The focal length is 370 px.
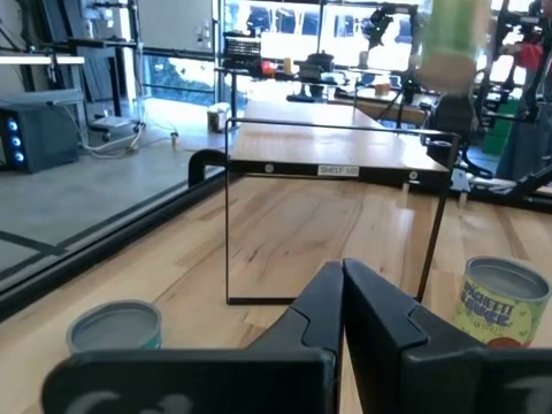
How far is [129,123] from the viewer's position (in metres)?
3.896

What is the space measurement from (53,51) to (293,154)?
4.056 m

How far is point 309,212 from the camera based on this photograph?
0.589 metres

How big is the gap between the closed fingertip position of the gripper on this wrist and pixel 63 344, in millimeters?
297

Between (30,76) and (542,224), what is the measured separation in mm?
4117

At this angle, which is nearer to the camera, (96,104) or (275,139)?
(275,139)

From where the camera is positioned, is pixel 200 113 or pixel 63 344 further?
pixel 200 113

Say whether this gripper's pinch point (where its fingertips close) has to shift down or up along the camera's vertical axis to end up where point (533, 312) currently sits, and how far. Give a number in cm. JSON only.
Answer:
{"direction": "down", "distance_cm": 5.7}

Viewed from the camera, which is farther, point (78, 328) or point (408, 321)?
point (78, 328)

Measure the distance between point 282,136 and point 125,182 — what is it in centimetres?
294.7

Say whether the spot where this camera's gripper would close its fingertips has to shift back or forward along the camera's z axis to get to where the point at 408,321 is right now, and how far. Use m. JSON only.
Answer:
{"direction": "back", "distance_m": 0.042}

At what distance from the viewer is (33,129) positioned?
3.079 metres

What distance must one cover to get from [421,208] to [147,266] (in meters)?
0.444

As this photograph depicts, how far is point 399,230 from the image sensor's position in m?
0.542

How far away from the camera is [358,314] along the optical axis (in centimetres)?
8.2

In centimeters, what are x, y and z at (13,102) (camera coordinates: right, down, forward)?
(-197.0, -78.4, 296.0)

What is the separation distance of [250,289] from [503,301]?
237 millimetres

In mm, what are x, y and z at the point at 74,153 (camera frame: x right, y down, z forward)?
(-1806, -481, 3497)

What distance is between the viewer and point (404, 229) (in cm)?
54.7

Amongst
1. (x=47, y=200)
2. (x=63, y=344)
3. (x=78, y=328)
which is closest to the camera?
(x=78, y=328)

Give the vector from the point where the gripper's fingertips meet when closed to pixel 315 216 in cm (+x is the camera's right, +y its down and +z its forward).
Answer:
(4.3, -0.5, 46.4)

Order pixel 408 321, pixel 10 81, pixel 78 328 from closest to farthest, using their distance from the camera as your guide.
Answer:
1. pixel 408 321
2. pixel 78 328
3. pixel 10 81

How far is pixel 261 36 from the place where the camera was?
11.368ft

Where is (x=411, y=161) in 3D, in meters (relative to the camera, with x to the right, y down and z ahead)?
(0.130, -0.044, 0.348)

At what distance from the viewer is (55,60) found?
3.448m

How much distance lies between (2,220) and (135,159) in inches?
53.76

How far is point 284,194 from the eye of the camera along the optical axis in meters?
0.654
